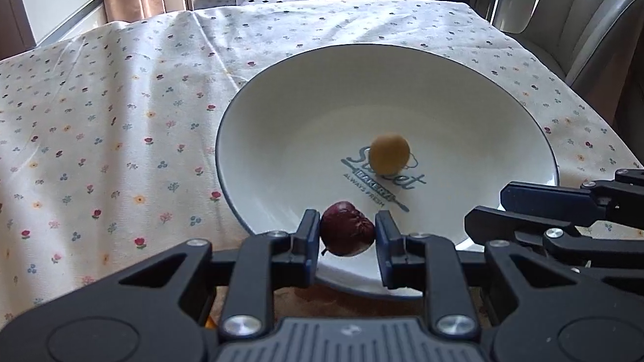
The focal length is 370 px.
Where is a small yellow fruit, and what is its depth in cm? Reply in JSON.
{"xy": [390, 151], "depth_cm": 21.9}
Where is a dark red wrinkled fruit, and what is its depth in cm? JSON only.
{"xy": [347, 230], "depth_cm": 13.4}
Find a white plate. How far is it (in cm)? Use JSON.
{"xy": [295, 135], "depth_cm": 24.6}
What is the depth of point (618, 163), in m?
0.263
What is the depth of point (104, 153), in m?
0.230
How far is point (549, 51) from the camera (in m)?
1.059
